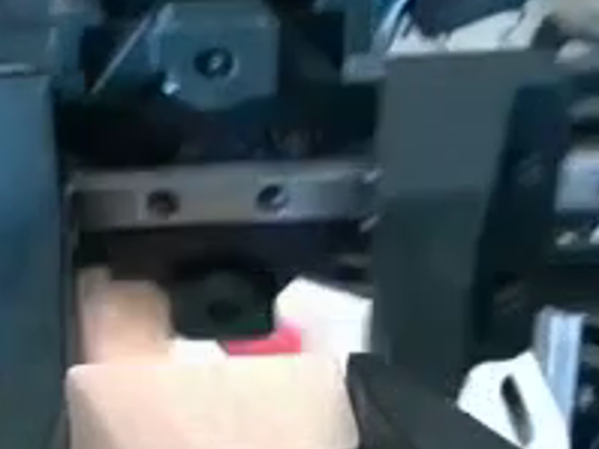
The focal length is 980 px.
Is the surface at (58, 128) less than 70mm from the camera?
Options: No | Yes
No
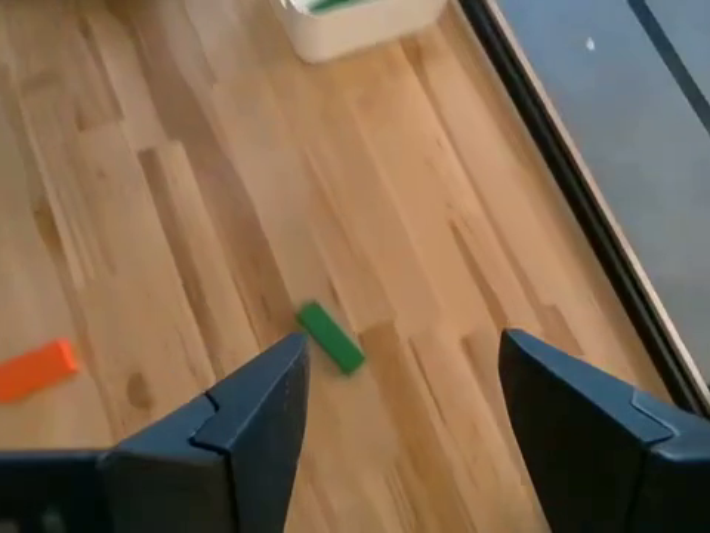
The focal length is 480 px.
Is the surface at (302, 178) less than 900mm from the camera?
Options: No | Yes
Yes
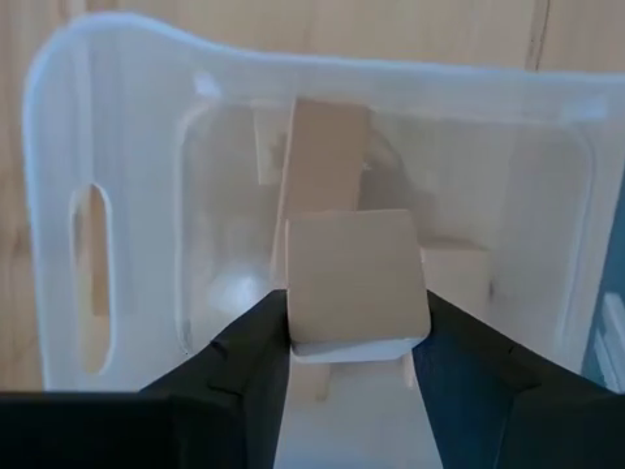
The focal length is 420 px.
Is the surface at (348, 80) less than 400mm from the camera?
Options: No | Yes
Yes
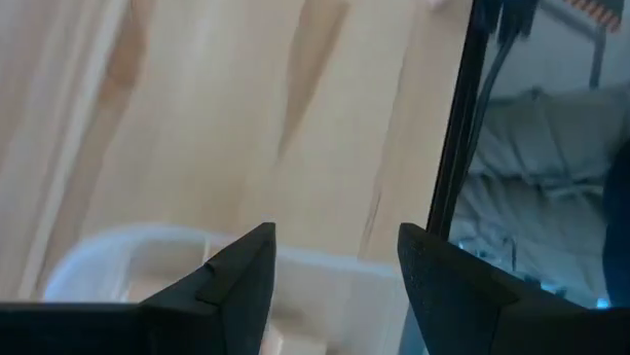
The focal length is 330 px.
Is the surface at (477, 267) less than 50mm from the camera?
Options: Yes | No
No
